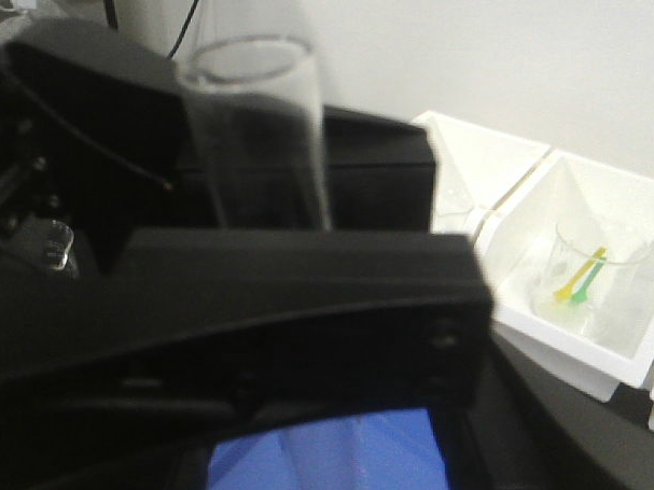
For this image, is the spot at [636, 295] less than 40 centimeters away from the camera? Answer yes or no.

No

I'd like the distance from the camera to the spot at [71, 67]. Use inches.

4.4 inches

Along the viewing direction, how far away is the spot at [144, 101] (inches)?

4.3 inches

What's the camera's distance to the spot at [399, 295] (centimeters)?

6.1 centimeters

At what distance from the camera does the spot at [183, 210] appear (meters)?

0.108 meters

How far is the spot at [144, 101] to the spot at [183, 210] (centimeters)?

2.4 centimeters

